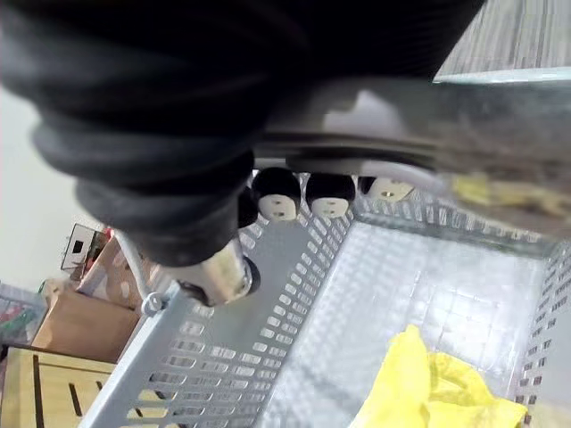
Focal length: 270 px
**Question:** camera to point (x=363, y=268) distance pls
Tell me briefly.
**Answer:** About 0.341 meters.

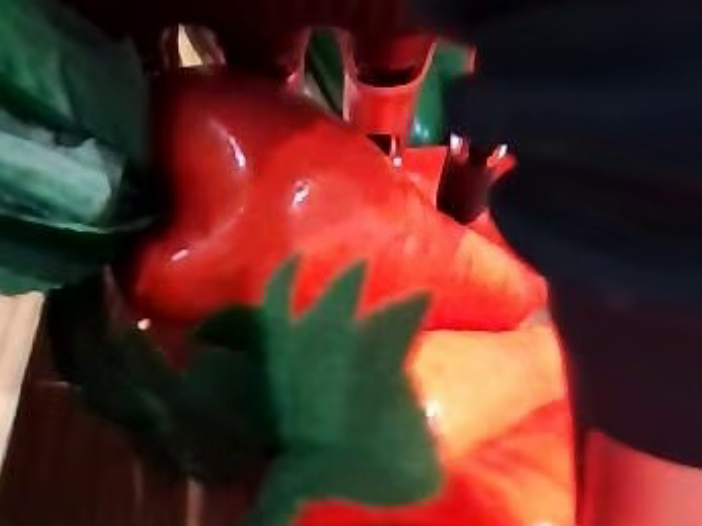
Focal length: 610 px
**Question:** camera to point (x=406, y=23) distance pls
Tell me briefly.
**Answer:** About 0.082 meters.

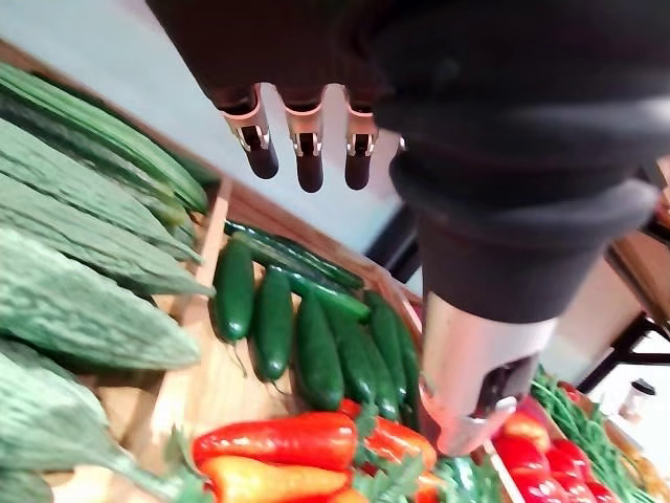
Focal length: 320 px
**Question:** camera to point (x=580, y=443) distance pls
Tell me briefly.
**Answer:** About 0.585 meters.

